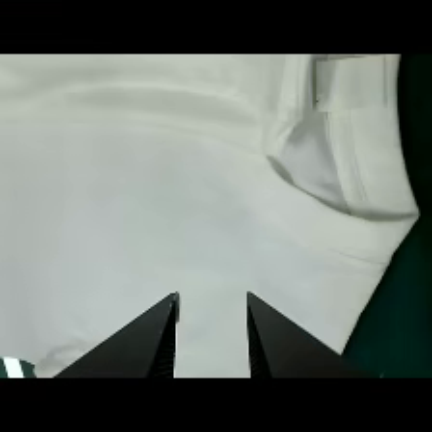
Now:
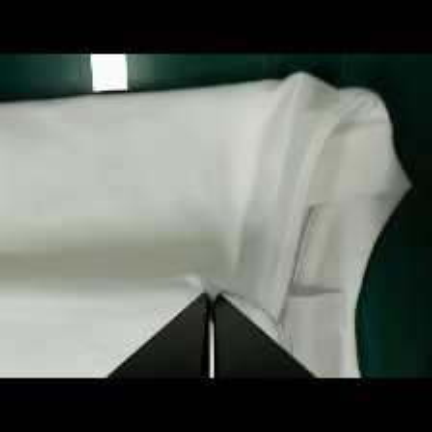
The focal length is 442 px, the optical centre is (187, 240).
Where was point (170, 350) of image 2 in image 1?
on the gripper
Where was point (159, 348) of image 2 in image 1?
on the gripper
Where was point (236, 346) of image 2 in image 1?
on the gripper
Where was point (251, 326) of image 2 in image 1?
on the gripper
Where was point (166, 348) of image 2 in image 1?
on the gripper
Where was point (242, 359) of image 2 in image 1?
on the gripper
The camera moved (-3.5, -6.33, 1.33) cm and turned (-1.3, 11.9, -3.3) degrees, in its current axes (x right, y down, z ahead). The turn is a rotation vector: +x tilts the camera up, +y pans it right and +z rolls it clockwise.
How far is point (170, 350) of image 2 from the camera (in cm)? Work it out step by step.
Match in image 1: it moves with the camera, so can't triangulate
Depth by eye ≈ 11.6 cm
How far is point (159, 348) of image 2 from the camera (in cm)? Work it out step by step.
Match in image 1: it moves with the camera, so can't triangulate
Depth by eye ≈ 11.8 cm
